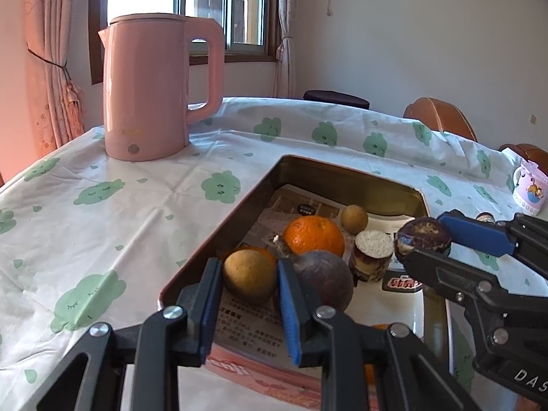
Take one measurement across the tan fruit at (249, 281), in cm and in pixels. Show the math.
True span ~ 2.7 cm
Endpoints: (249, 303), (251, 246)
Span in pixels = sqrt((251 - 249)**2 + (303 - 246)**2) = 57 px
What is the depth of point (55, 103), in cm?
59.3
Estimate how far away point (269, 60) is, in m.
1.992
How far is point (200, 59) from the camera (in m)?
1.283
